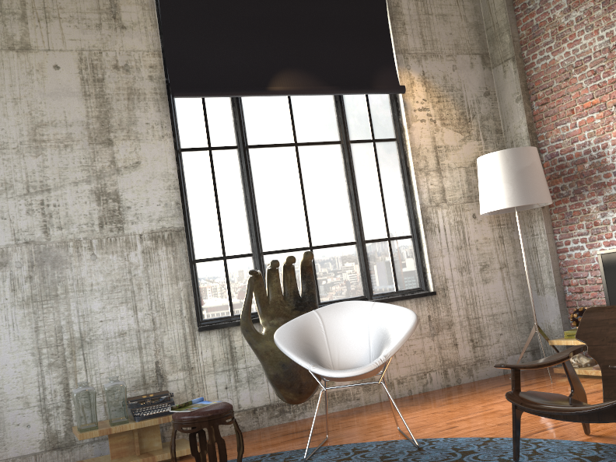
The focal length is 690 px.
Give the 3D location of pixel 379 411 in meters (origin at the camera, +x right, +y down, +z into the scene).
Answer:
(0.64, 1.62, 6.18)

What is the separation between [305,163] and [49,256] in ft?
8.49

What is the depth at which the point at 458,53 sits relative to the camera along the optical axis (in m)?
7.69

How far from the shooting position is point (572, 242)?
7159mm

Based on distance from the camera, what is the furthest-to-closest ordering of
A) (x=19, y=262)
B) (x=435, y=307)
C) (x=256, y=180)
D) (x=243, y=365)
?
(x=435, y=307)
(x=256, y=180)
(x=243, y=365)
(x=19, y=262)

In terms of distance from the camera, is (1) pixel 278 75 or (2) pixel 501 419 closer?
(2) pixel 501 419

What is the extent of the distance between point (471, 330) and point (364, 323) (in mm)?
2354

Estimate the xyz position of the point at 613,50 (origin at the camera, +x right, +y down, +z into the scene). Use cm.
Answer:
(283, -167, 652)

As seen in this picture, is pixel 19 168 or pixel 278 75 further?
pixel 278 75

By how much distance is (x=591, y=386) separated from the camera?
19.7ft

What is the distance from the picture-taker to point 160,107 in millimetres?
6202

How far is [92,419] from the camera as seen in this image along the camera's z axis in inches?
200

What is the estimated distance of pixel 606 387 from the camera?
4092mm

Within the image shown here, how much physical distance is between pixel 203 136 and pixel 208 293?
1.47 metres

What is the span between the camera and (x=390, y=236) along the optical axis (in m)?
7.13

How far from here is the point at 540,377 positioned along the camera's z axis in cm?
683

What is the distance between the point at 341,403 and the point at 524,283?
8.36ft

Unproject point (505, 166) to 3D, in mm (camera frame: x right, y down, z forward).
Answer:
(1896, -617, 6714)

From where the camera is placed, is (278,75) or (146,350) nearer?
(146,350)

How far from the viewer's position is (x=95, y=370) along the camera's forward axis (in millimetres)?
5650

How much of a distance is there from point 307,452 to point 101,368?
1.91 metres

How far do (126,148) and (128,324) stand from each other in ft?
5.04

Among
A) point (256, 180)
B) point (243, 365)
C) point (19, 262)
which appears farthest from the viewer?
point (256, 180)
